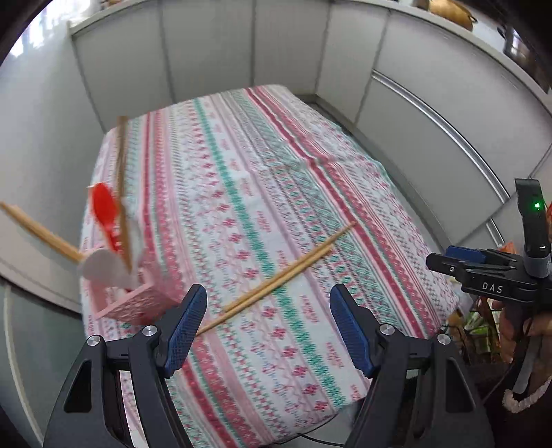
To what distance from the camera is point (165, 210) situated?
1.047 feet

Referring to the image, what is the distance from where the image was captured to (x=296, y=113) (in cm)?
49.6

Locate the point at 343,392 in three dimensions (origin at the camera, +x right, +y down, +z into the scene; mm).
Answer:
(94, 204, 203)

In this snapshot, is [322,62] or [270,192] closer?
[270,192]

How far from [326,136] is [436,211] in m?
0.576

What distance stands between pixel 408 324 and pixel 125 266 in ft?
1.256

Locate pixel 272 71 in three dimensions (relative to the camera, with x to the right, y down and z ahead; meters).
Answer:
(0.015, -0.850, 0.877)

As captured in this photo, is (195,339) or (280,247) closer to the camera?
(195,339)

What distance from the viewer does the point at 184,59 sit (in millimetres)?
654

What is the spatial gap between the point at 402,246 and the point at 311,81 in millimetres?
1145

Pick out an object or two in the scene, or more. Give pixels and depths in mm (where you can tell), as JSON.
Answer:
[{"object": "fleecy sleeve", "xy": [525, 404]}, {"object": "pink lattice utensil holder", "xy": [136, 300], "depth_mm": 169}, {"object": "red spoon", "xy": [105, 215], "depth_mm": 155}]

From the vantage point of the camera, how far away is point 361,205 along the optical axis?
351 millimetres

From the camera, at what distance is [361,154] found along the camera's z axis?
426mm

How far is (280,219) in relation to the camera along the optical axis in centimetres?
32.6

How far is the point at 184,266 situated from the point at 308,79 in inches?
48.18

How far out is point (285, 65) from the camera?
86.5 cm

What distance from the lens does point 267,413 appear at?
18.6cm

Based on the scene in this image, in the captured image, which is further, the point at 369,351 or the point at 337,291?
the point at 337,291
